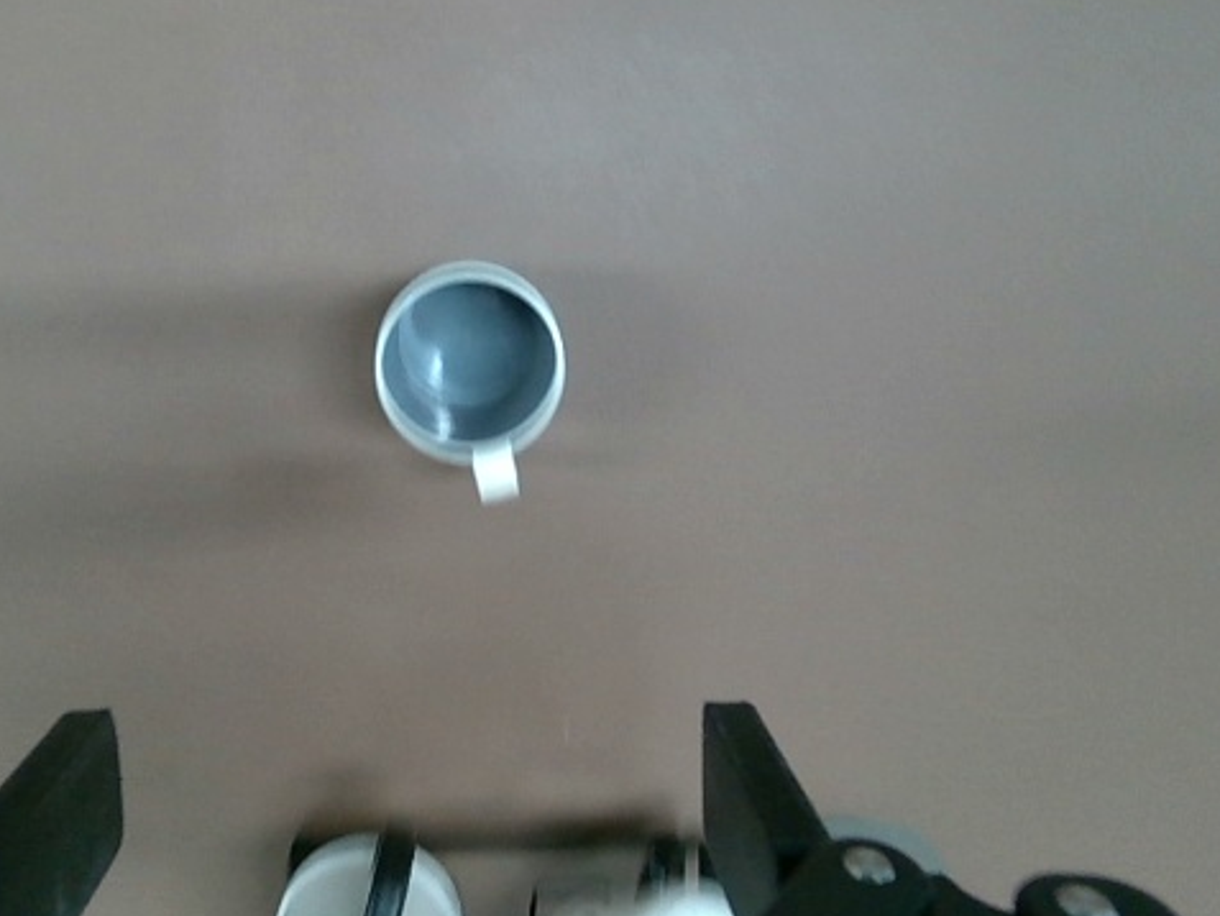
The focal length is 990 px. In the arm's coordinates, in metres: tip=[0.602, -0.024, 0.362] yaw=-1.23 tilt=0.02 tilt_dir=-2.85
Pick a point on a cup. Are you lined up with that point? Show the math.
Cup: pixel (469, 362)
Spot straight below the gripper: (449, 387)
Offset right in the image ≈ 0.010 m
Offset up in the image ≈ 0.013 m
Image right, in the arm's axes = (cos(yaw), sin(yaw)) = (cos(-1.23), sin(-1.23)) = (0.334, -0.942)
Image up, in the arm's axes = (-sin(yaw), cos(yaw)) = (0.942, 0.334)
Move = offset right * image right + offset up * image up = 0.010 * (0.334, -0.942) + 0.013 * (0.942, 0.334) = (0.016, -0.005) m
New position = tip + move = (0.602, -0.024) + (0.016, -0.005) = (0.618, -0.029) m
Distance to move = sqrt(0.016^2 + (-0.005)^2) = 0.017 m
Lined up (within 0.02 m)? 0.017 < 0.02, so yes
